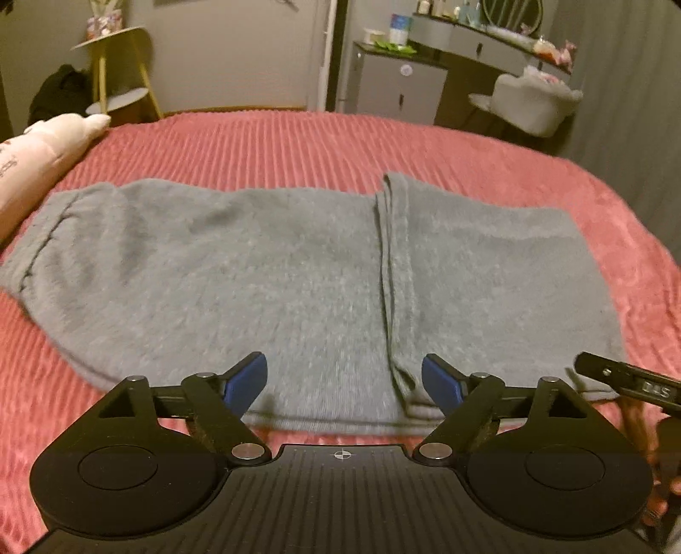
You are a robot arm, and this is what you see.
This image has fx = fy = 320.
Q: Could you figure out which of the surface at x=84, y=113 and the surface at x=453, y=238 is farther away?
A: The surface at x=84, y=113 is further.
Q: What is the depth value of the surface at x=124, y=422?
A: The surface at x=124, y=422 sits about 62 mm away.
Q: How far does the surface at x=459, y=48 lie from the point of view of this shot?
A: 1157 mm.
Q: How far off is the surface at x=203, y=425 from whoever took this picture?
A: About 71 mm.
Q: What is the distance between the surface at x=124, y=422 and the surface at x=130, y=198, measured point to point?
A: 317 mm or so.
